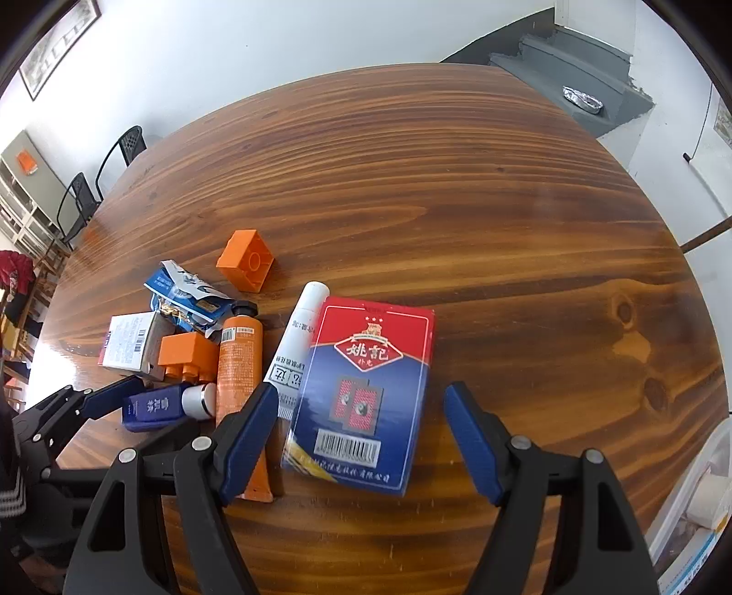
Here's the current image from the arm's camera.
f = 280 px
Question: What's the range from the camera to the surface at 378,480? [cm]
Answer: Approximately 10.4 centimetres

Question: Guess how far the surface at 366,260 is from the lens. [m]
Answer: Approximately 0.180 metres

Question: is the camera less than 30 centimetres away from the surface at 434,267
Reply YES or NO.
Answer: YES

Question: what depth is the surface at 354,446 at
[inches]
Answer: Approximately 4.4 inches

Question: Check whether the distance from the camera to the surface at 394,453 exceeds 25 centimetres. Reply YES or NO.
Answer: NO

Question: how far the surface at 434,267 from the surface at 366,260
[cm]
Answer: Approximately 4.4 centimetres

